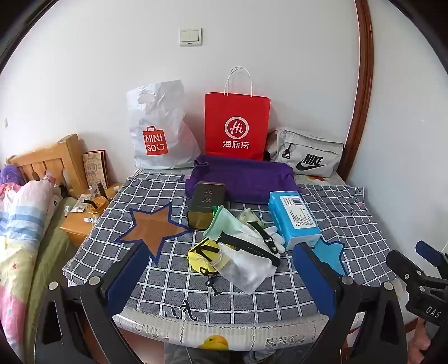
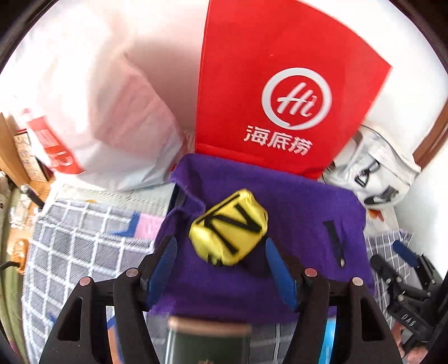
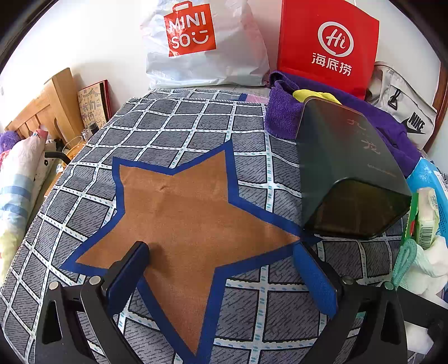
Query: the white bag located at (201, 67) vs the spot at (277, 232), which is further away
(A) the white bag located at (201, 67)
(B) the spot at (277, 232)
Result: (A) the white bag located at (201, 67)
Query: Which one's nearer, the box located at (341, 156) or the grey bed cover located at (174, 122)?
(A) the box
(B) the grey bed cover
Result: (A) the box
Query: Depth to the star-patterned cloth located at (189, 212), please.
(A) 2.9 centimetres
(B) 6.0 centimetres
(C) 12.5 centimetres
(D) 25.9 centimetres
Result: (C) 12.5 centimetres
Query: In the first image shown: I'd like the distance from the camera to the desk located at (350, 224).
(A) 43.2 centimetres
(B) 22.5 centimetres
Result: (A) 43.2 centimetres
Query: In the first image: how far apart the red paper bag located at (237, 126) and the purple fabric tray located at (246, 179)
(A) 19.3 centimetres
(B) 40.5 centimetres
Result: (A) 19.3 centimetres
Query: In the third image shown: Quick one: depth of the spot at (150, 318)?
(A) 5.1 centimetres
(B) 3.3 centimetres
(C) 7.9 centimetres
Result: (C) 7.9 centimetres
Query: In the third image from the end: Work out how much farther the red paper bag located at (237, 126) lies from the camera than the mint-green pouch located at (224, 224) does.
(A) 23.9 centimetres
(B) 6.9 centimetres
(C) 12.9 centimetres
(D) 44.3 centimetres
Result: (A) 23.9 centimetres
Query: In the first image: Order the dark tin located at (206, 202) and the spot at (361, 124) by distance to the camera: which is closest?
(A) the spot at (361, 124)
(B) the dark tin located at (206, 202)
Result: (B) the dark tin located at (206, 202)
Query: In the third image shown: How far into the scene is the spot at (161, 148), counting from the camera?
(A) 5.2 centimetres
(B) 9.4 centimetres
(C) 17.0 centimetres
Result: (C) 17.0 centimetres
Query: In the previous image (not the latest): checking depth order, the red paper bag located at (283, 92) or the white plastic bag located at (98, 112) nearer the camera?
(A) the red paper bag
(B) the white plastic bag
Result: (B) the white plastic bag
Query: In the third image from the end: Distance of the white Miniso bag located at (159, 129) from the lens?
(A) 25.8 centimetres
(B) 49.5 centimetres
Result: (B) 49.5 centimetres
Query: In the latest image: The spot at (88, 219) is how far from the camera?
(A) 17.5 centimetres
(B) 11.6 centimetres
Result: (B) 11.6 centimetres
